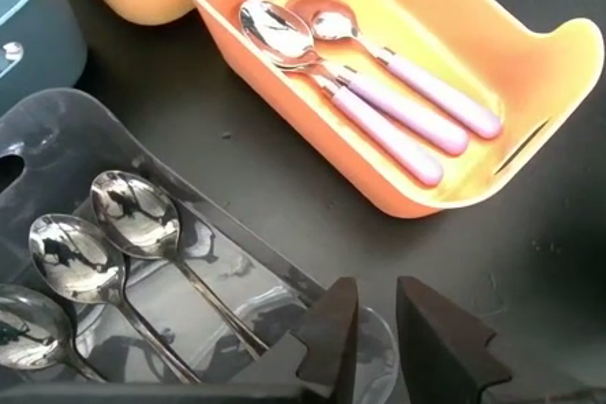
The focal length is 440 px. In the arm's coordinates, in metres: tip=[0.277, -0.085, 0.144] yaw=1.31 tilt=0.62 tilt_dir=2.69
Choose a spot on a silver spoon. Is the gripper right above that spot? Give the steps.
Silver spoon: pixel (15, 324)
Spot straight below the gripper: (317, 317)
Gap right in the image ≈ -0.152 m
Gap up in the image ≈ -0.004 m
Image right, in the arm's axes = (cos(yaw), sin(yaw)) = (cos(1.31), sin(1.31)) = (0.258, 0.966)
Image up, in the arm's axes = (-sin(yaw), cos(yaw)) = (-0.966, 0.258)
Move = gap right · image right + gap up · image up = -0.152 · (0.258, 0.966) + (-0.004) · (-0.966, 0.258) = (-0.035, -0.148) m
New position = tip + move = (0.277, -0.085) + (-0.035, -0.148) = (0.242, -0.233) m
Distance to move = √((-0.035)² + (-0.148)²) = 0.152 m
Lined up (within 0.02 m)? 0.152 ≥ 0.02, so no
